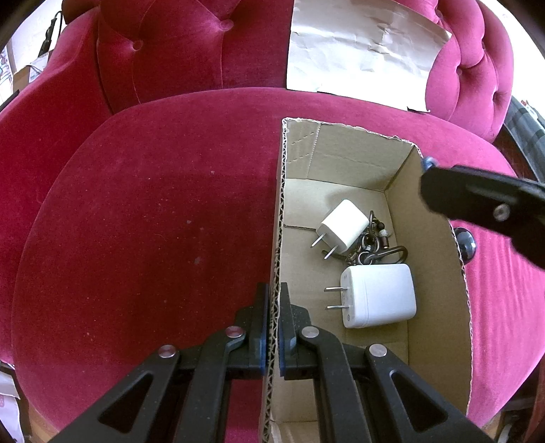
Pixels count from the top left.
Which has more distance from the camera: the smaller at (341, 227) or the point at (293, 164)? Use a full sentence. Comparing the point at (293, 164) with the smaller at (341, 227), the object at greater depth is the point at (293, 164).
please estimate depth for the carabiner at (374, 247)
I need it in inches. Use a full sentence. Relative to the camera, the carabiner at (374, 247) sits at a depth of 6.2 inches.
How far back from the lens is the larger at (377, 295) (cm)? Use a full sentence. The estimated depth of the larger at (377, 295) from the camera is 12.5 centimeters.
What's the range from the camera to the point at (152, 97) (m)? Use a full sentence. The point at (152, 97) sits 0.351 meters from the camera.
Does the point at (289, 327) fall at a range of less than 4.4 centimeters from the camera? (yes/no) No
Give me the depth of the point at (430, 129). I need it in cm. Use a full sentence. The depth of the point at (430, 129) is 30.7 centimeters.
